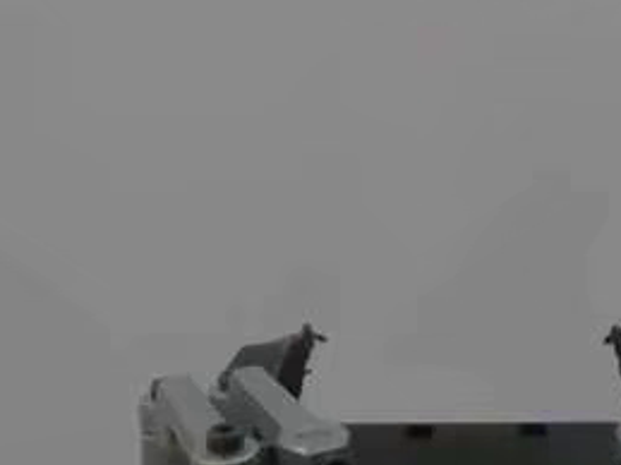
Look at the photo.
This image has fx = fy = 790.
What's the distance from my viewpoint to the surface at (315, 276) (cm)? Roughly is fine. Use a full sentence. Measured from the camera, the surface at (315, 276) is 71 cm away.
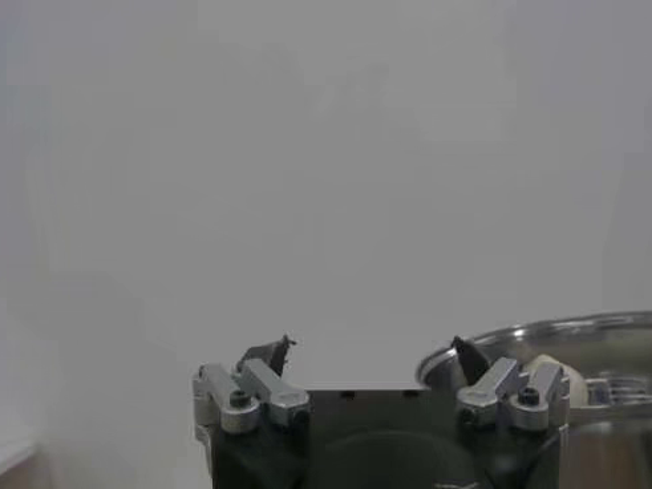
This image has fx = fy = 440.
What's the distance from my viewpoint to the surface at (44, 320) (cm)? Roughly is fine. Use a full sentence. Measured from the camera, the surface at (44, 320) is 71 cm away.
